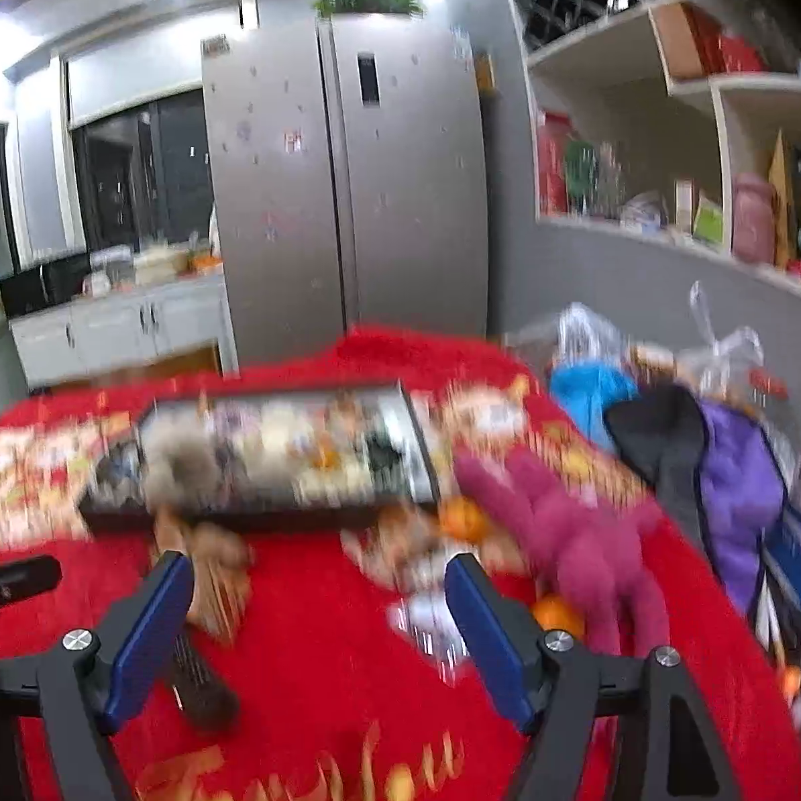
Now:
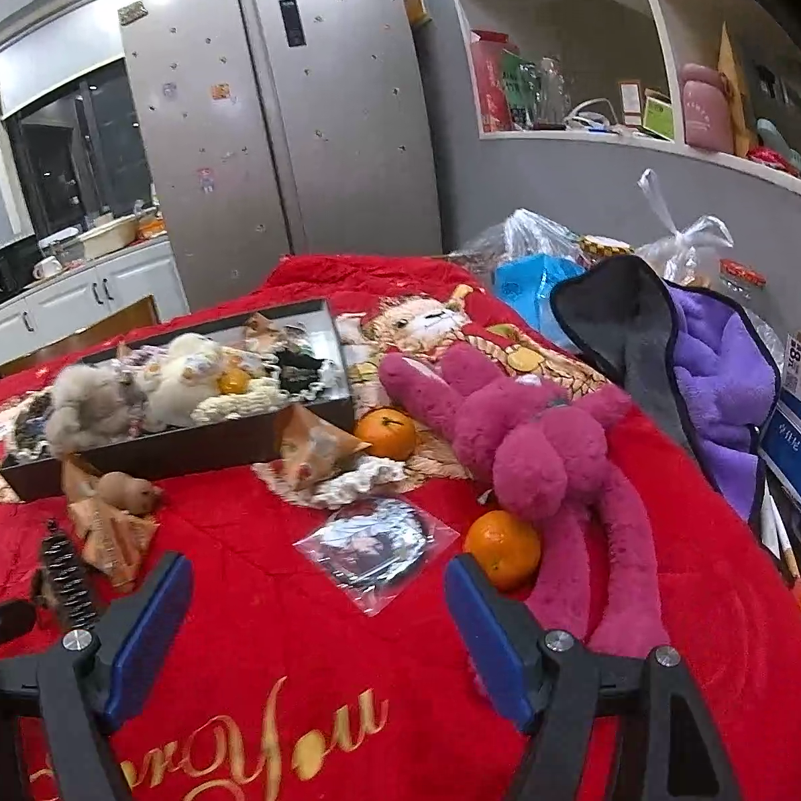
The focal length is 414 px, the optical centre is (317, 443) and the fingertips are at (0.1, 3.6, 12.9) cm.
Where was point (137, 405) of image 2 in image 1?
[229, 468]
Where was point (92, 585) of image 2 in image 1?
[192, 641]
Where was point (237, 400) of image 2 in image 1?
[329, 476]
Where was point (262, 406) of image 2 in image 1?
[352, 486]
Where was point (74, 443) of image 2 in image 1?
[168, 500]
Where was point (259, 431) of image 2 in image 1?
[348, 509]
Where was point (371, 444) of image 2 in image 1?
[450, 534]
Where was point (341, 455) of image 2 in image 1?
[423, 540]
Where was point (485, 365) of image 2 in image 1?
[545, 470]
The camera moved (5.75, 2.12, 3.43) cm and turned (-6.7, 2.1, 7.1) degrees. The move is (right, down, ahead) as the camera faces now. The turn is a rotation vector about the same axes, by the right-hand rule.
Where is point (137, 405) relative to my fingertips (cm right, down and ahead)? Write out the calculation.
In image 1: (229, 468)
Lens distortion: too large to triangulate
Estimated depth: about 31.2 cm
Right of the camera: about -14.6 cm
Down from the camera: about -3.1 cm
From the fingertips = (right, down, depth) - fingertips = (-14.6, -3.1, 31.2) - (0.1, 3.6, 12.9) = (-14.7, -6.7, 18.3) cm
Between the fingers? no
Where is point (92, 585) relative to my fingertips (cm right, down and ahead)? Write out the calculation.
In image 1: (192, 641)
Lens distortion: too large to triangulate
Estimated depth: about 20.2 cm
Right of the camera: about -12.9 cm
Down from the camera: about 8.2 cm
From the fingertips = (right, down, depth) - fingertips = (-12.9, 8.2, 20.2) - (0.1, 3.6, 12.9) = (-13.0, 4.6, 7.3) cm
Between the fingers? no
